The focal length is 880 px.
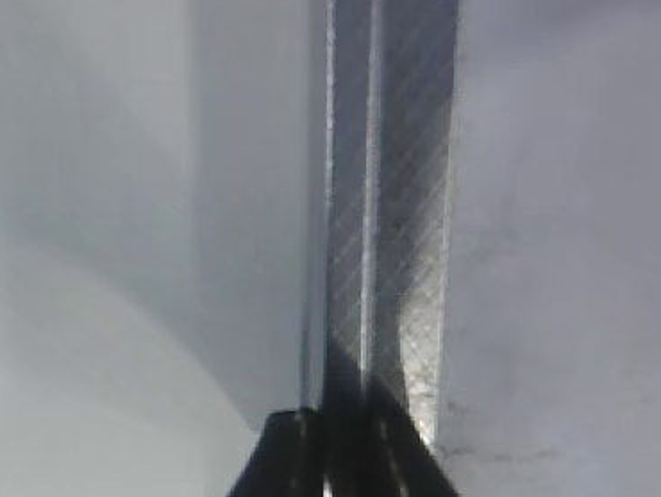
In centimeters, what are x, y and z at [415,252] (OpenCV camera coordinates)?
(1.1, 0.1, 11.5)

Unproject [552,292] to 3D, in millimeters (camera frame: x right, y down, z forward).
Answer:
(30, 6, 118)

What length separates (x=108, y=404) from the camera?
0.403 ft

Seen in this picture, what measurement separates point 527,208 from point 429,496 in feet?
0.133

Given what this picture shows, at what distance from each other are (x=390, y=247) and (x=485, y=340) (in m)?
0.019

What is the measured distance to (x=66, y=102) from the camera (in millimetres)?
109

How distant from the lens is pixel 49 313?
0.118m

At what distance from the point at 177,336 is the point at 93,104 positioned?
33 mm

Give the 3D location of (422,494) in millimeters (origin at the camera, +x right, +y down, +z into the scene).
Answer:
(10, 26, 93)

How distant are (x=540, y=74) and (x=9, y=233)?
7.0cm

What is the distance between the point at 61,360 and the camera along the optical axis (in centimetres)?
12.0

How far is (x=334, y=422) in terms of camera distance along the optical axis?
0.396 ft

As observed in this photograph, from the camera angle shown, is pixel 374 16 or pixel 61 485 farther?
pixel 61 485

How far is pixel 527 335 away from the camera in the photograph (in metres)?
0.120

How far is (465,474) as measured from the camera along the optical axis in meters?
0.127

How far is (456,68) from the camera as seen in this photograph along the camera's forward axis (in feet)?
0.353

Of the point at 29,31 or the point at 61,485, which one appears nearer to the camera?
the point at 29,31

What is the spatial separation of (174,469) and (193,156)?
47 mm

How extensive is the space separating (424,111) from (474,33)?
11 mm

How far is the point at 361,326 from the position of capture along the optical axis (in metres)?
0.117
